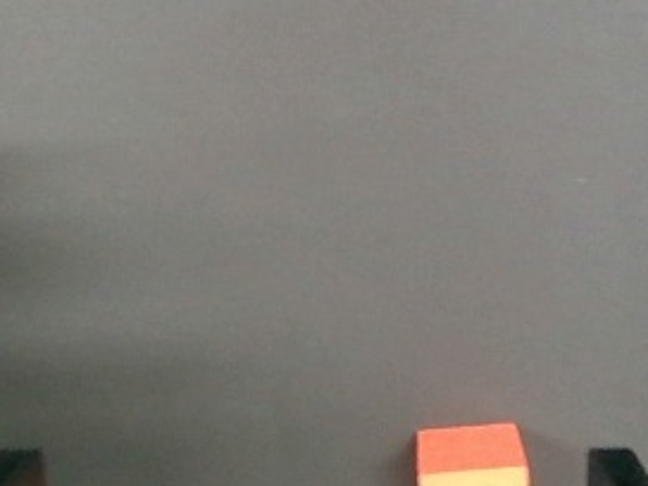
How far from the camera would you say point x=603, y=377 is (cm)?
56.9 cm.
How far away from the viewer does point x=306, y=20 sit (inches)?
21.2 in.
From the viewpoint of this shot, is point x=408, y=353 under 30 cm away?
No.
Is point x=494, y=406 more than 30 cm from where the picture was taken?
Yes.
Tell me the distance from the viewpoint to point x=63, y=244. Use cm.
58.1 cm.
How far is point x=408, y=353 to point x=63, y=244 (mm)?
224 mm.
